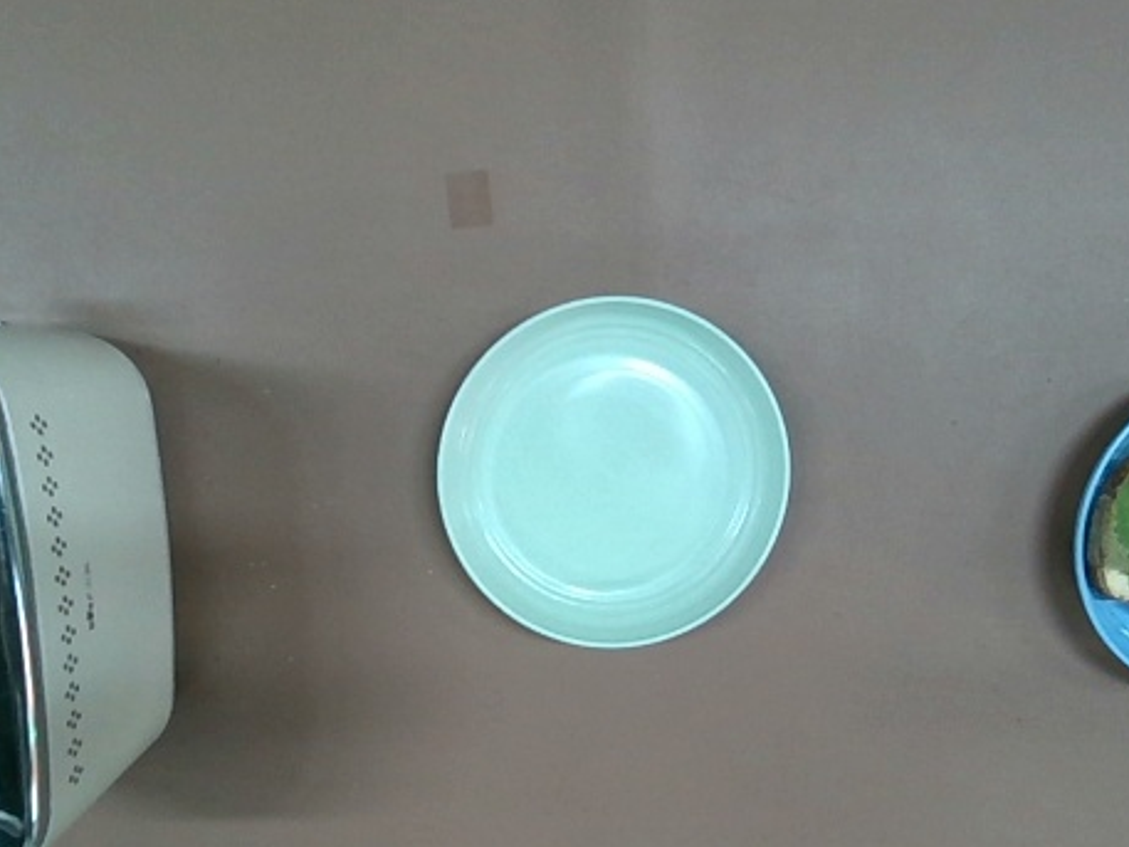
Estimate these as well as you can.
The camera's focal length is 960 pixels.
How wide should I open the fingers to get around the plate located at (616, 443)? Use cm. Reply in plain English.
About 19.9 cm across.
